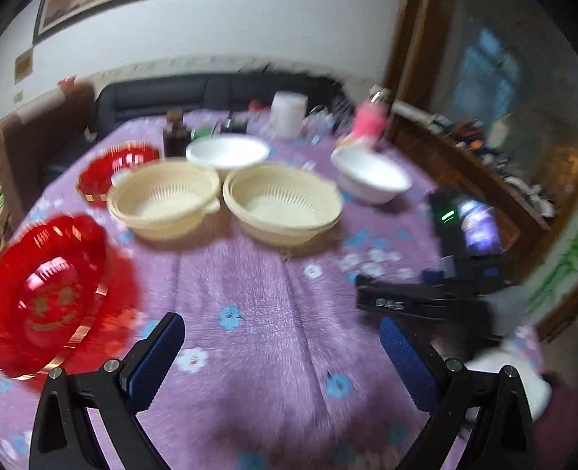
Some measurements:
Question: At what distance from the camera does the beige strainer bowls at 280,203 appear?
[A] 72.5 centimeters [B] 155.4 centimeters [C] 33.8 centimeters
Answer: [C] 33.8 centimeters

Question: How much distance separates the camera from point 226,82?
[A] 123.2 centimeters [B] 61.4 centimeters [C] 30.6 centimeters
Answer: [A] 123.2 centimeters

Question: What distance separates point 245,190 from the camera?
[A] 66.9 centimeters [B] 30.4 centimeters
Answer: [B] 30.4 centimeters

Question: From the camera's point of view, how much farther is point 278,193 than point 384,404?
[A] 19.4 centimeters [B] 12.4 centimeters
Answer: [A] 19.4 centimeters

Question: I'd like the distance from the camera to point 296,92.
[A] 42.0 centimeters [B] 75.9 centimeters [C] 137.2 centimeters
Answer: [C] 137.2 centimeters

